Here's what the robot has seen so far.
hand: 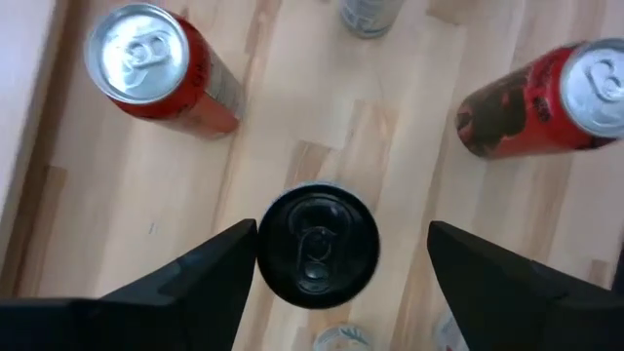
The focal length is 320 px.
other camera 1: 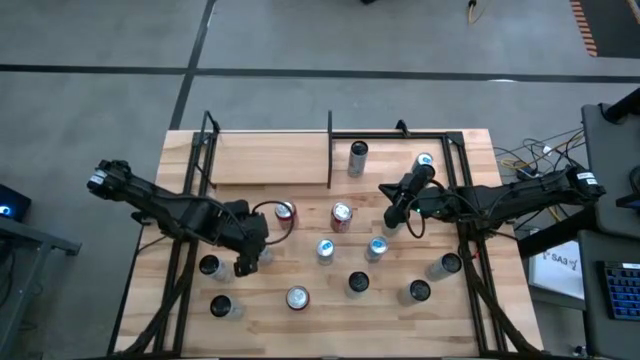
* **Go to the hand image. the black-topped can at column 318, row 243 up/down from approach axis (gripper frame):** 1.1cm down
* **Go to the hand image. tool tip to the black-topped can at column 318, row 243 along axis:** 1.2cm
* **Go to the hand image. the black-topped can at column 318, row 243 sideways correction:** 0.9cm to the left
